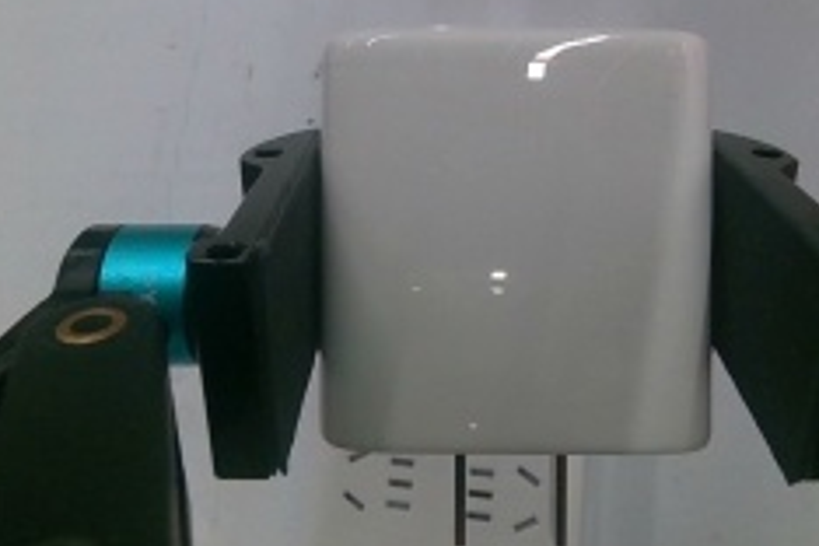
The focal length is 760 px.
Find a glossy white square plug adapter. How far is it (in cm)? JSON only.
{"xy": [516, 141], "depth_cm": 9.4}
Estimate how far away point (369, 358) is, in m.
0.094
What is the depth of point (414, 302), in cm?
9.3
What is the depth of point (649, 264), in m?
0.092
